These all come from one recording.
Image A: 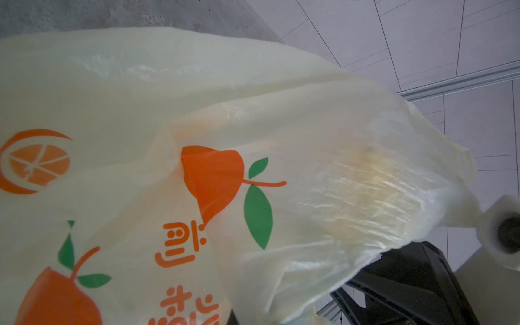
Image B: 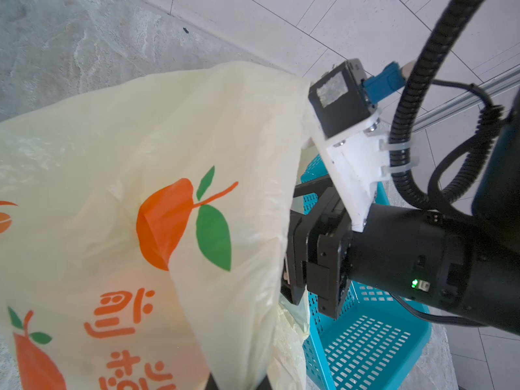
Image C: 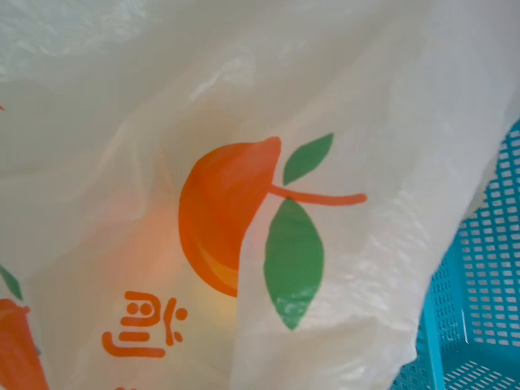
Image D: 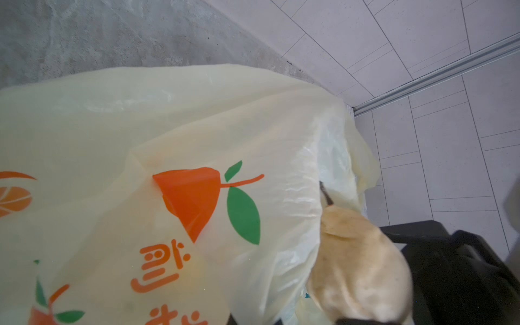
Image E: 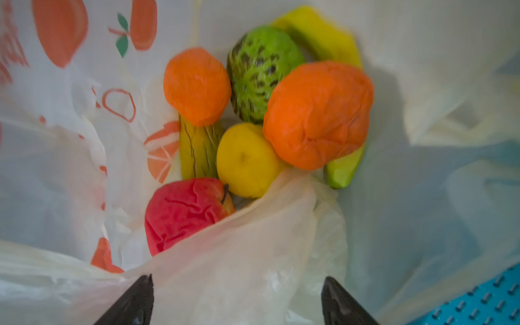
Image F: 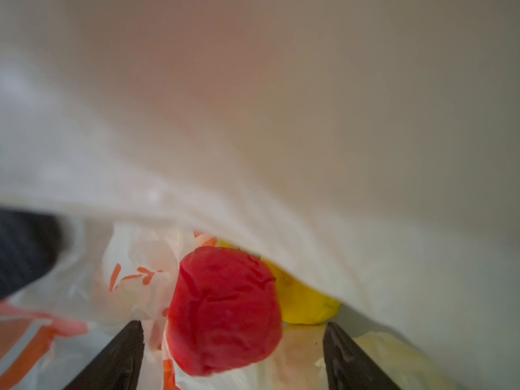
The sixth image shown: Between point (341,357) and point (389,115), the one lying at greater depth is point (389,115).
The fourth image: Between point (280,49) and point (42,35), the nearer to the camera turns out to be point (42,35).
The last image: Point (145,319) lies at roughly 6.8 inches from the camera.
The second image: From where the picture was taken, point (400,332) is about 15.3 inches away.
